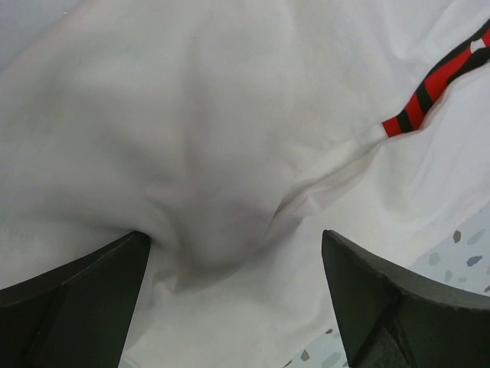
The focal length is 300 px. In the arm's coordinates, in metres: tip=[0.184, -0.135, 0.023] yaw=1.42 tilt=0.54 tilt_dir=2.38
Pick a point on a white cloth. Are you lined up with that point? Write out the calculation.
White cloth: pixel (211, 126)
Going straight down, the gripper lands at: (225, 221)
Error right in the image: about -0.005 m
Error up in the image: about 0.051 m
Image right, in the arm's axes = (cos(yaw), sin(yaw)) = (cos(1.42), sin(1.42)) = (0.150, 0.989)
Image up, in the arm's axes = (-sin(yaw), cos(yaw)) = (-0.989, 0.150)
Move = error right * image right + error up * image up = -0.005 * (0.150, 0.989) + 0.051 * (-0.989, 0.150) = (-0.051, 0.003) m
New position = tip + move = (0.184, -0.135) + (-0.051, 0.003) = (0.133, -0.132) m
Length of the move = sqrt((-0.051)^2 + 0.003^2) = 0.051 m
Lined up (within 0.02 m)? 0.051 >= 0.02, so no
